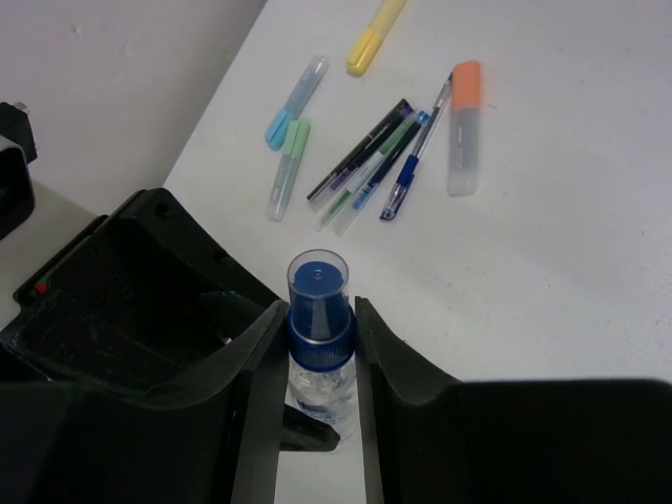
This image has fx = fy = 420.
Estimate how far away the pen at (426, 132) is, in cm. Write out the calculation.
Actual span ≈ 14.2 cm
Edge pixels: (386, 220), (452, 79)
Span in pixels = √((452 − 386)² + (220 − 79)²) = 156 px
Depth = focal length × actual span / span in pixels = 420 × 14.2 / 156 = 38.2 cm
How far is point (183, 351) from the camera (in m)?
0.192
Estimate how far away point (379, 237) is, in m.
0.391
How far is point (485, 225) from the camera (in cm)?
33.5
